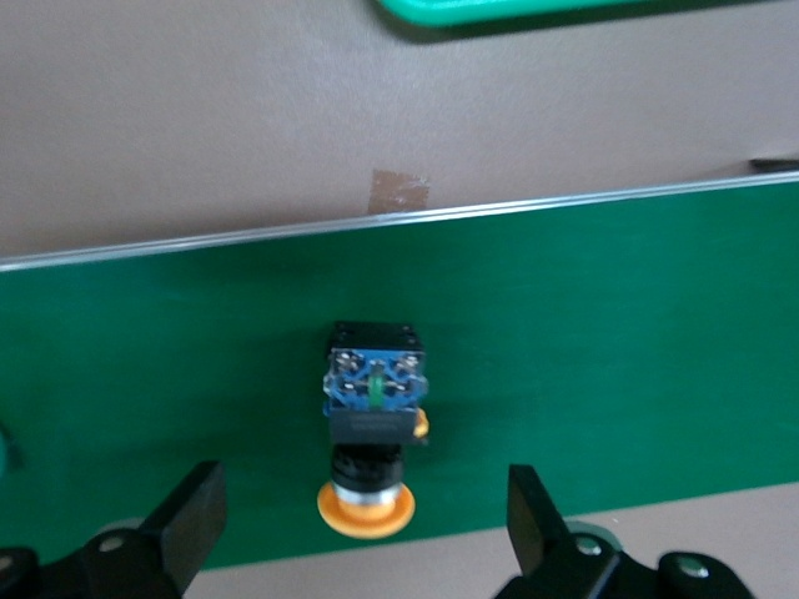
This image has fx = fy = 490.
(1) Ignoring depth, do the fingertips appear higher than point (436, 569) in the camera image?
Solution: Yes
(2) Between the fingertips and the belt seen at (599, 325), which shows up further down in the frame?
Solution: The fingertips
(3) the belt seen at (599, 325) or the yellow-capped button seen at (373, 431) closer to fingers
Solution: The yellow-capped button
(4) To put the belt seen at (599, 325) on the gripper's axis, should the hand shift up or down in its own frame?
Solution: Up
